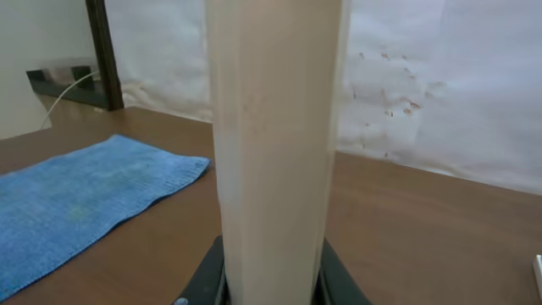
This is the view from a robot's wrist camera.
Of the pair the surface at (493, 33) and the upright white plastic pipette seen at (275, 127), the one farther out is the surface at (493, 33).
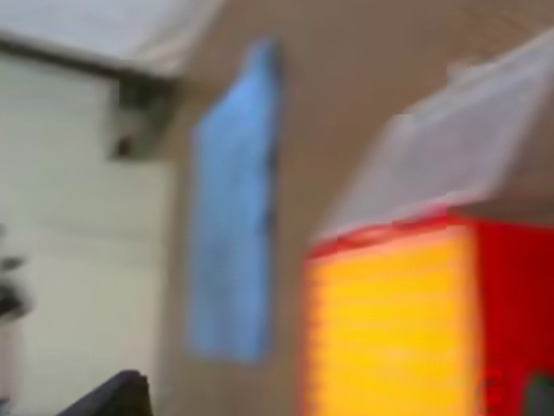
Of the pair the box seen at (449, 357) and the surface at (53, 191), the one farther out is the surface at (53, 191).
